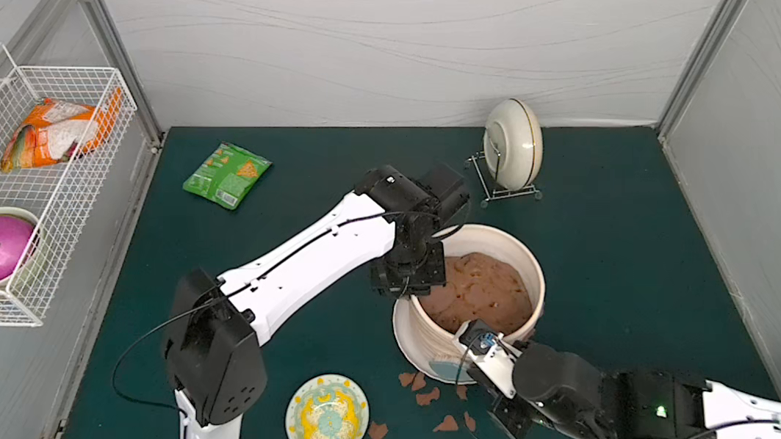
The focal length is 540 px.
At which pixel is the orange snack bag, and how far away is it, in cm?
(56, 132), 72.6 cm
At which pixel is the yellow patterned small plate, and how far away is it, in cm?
(328, 412), 83.2 cm
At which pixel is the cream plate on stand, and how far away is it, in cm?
(513, 140), 99.0 cm
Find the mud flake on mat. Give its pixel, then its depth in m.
(419, 380), 0.859 m
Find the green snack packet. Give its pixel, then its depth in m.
(226, 177), 1.114 m
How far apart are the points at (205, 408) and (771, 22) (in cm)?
106.5
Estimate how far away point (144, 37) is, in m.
1.065
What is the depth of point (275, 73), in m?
1.150
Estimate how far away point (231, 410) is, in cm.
50.1
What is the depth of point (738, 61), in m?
1.031
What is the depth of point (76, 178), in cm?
66.6
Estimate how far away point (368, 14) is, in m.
1.044
